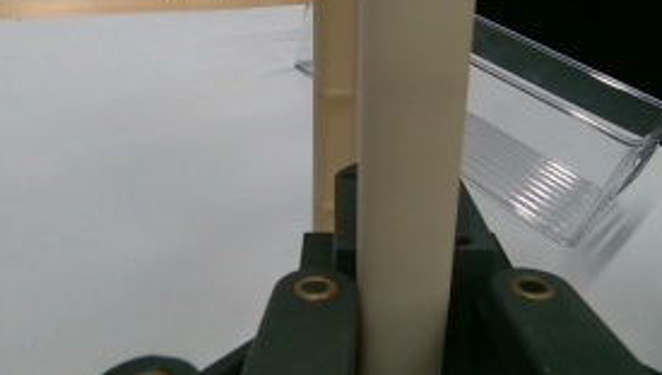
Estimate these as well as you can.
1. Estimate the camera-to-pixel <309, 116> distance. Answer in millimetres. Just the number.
364
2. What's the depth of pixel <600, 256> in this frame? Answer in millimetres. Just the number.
301
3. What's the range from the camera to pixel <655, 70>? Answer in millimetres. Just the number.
877
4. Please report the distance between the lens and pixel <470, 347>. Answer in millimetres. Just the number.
79
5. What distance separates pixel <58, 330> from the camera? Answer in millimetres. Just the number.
185
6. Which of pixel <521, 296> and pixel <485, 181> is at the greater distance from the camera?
pixel <485, 181>
